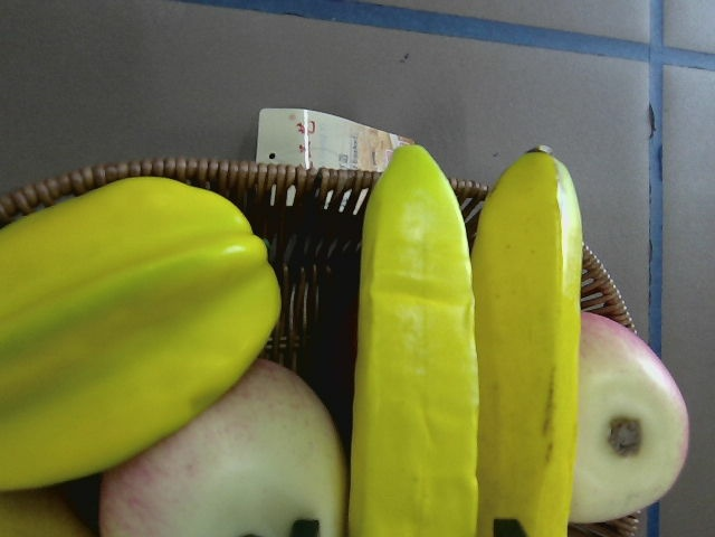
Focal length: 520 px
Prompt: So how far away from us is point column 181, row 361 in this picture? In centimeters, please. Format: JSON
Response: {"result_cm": 13.4}

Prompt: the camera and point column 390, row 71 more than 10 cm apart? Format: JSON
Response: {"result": true}

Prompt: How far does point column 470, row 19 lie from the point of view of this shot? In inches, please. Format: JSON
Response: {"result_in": 9.7}

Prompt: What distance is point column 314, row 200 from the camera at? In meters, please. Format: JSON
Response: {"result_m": 0.187}

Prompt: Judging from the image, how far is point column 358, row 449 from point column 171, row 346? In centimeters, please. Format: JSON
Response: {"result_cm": 5.5}

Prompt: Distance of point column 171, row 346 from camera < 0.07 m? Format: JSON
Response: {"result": false}

